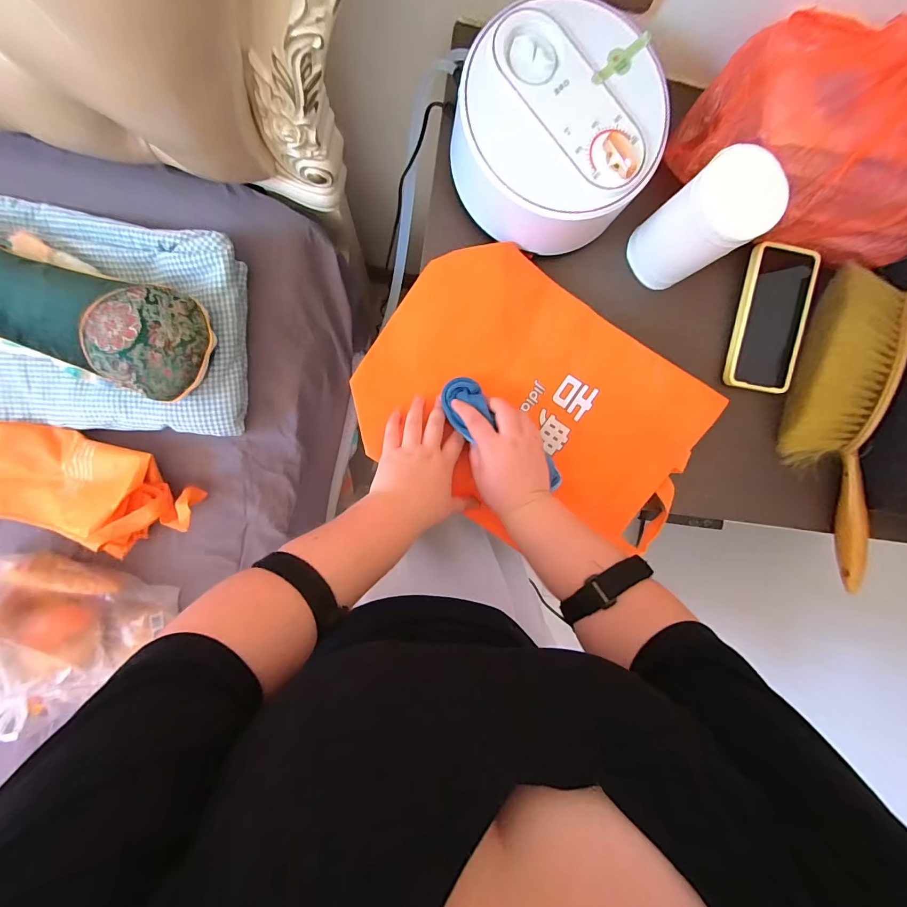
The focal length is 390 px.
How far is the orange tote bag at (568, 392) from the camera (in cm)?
43.6
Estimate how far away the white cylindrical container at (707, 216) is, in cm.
40.7
